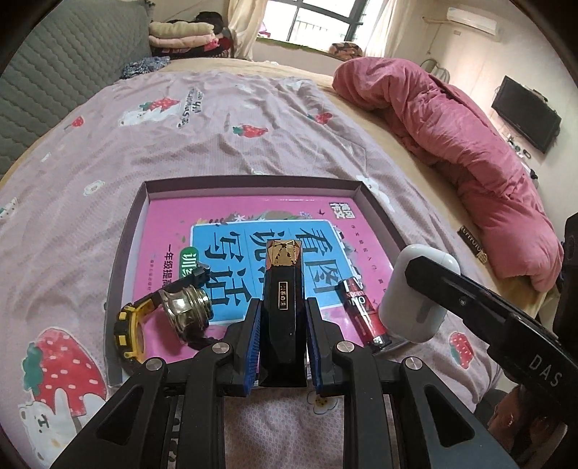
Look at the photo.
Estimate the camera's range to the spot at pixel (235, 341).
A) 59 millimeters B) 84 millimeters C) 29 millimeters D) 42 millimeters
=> B) 84 millimeters
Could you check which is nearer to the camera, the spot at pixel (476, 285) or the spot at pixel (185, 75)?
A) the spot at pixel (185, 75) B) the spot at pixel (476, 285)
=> B) the spot at pixel (476, 285)
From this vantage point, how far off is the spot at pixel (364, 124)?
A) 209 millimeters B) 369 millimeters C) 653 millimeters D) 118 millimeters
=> C) 653 millimeters
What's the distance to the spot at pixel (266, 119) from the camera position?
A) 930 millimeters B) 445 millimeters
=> B) 445 millimeters
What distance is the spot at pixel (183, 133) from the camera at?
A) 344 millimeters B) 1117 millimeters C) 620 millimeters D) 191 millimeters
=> A) 344 millimeters
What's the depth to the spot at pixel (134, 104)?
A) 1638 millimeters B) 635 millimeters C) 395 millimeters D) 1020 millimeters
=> C) 395 millimeters
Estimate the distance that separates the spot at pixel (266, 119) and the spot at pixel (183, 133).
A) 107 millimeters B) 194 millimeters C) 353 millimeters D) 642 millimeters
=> B) 194 millimeters
